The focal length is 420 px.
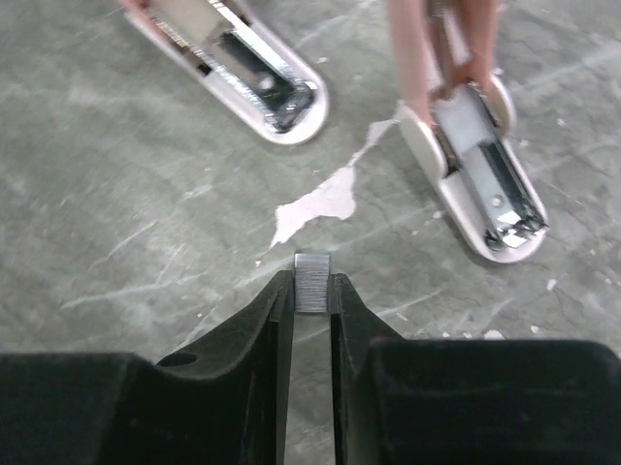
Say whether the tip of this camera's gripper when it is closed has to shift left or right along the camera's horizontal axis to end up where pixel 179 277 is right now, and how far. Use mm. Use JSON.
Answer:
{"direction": "left", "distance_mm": 48}

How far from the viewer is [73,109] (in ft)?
0.493

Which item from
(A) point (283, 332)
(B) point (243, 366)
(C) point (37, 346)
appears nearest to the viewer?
(B) point (243, 366)

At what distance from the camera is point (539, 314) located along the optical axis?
15.2 cm

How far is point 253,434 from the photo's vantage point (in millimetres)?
67

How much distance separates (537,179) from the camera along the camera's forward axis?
0.146m

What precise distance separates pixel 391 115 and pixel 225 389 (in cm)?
11.9

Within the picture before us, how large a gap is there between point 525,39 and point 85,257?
174 millimetres

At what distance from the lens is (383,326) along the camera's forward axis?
94 mm

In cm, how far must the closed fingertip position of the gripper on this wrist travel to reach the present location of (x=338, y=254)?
1.4

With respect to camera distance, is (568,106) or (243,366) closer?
(243,366)

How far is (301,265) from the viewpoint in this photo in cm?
15.2

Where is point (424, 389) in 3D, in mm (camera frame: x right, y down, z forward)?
(9, 12, 31)

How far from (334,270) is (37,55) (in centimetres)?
12.8

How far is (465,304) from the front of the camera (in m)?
0.152

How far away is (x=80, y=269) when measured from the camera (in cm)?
15.7

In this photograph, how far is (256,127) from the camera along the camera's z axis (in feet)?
0.459

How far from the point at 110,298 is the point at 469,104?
0.141 meters

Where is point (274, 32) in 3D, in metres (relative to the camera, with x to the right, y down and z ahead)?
(-0.012, -0.069, 0.144)

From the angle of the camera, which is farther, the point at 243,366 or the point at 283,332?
the point at 283,332

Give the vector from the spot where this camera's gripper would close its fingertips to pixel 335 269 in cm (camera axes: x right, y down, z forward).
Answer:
(0.8, -0.4, 0.4)

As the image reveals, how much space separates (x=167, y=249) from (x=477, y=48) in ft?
0.394

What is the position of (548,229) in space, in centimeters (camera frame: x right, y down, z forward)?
(8.6, -0.1, 14.8)

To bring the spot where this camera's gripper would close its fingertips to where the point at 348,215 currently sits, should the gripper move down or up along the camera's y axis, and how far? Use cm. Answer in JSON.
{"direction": "up", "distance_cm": 2.4}

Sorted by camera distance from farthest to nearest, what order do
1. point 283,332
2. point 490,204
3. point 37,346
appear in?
point 37,346
point 490,204
point 283,332

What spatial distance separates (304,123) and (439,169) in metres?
0.046
